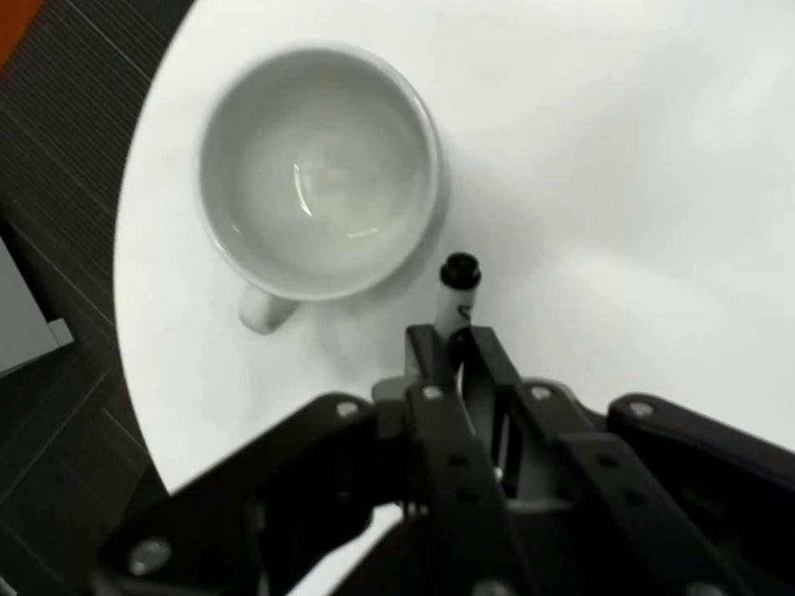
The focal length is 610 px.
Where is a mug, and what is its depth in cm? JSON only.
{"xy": [321, 175], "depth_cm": 34.9}
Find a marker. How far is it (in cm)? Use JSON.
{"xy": [459, 302], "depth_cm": 15.9}
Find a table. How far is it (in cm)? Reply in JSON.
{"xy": [633, 233], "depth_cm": 32.9}
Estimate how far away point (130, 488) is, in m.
1.34
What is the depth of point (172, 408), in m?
0.42
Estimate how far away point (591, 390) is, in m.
0.35
